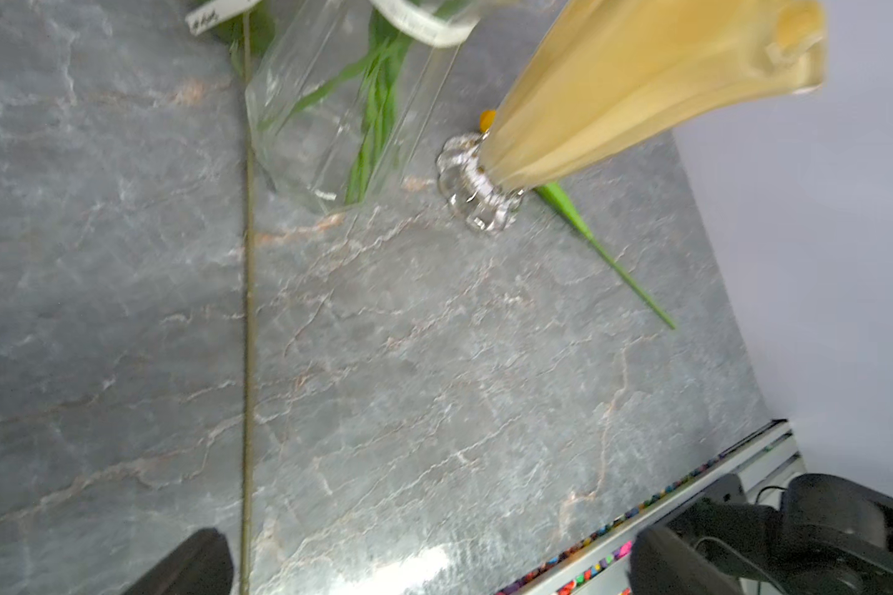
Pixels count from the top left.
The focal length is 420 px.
Q1. Are my finger tips less than 3 in off from the long bare stem at pixel (251, 331)? Return JSON.
A1. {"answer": false}

